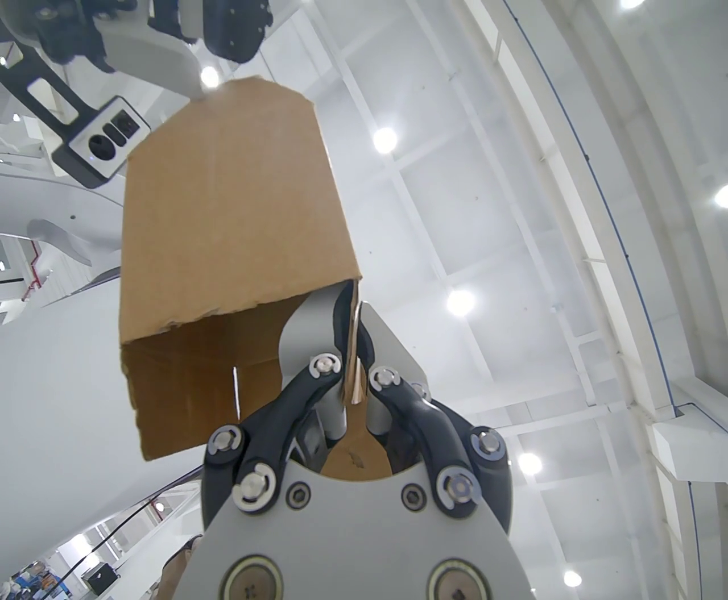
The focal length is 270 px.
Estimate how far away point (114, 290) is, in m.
0.297
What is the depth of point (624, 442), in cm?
412.3
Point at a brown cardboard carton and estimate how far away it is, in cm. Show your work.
Pixel: (236, 225)
Edges: (121, 289), (346, 228)
Apparent size = sqrt((346 - 121)^2 + (289 - 228)^2) = 233 px
Physical size: about 9.0 cm
Distance = focal length * physical size / apparent size = 270 * 9.0 / 233 = 10.4 cm
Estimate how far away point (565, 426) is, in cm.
443.2
